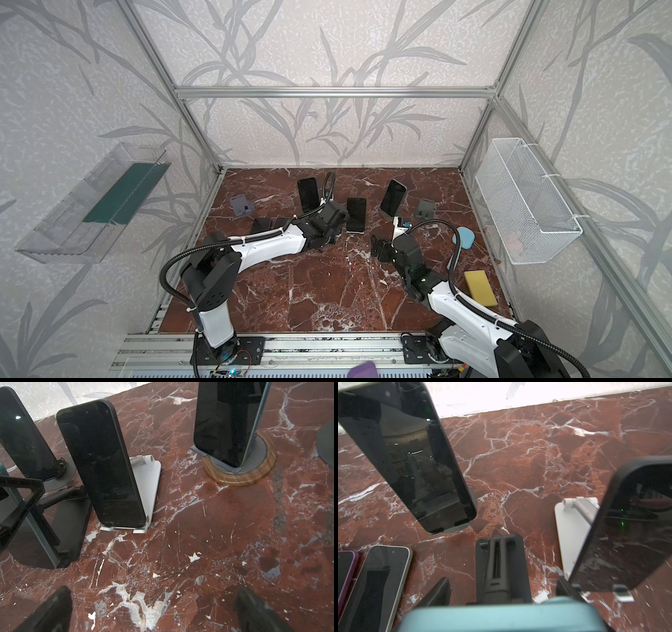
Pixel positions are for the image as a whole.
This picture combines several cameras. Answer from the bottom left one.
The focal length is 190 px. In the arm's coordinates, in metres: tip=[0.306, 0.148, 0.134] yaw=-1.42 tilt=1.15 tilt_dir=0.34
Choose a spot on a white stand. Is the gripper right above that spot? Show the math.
White stand: at (151, 485)
Spot straight below the gripper: (196, 616)
Gap right in the image ≈ -0.042 m
Gap up in the image ≈ 0.158 m
Image right, in the arm's axes = (cos(yaw), sin(yaw)) = (cos(-1.42), sin(-1.42)) = (0.150, -0.989)
Image up, in the arm's axes = (-sin(yaw), cos(yaw)) = (0.989, 0.150)
Move = gap right × image right + gap up × image up = -0.042 × (0.150, -0.989) + 0.158 × (0.989, 0.150) = (0.150, 0.065) m
Goal = tip + move = (0.306, 0.148) + (0.150, 0.065) = (0.456, 0.213) m
Distance to move = √(0.150² + 0.065²) = 0.163 m
Lined up (within 0.02 m)? 0.163 ≥ 0.02, so no
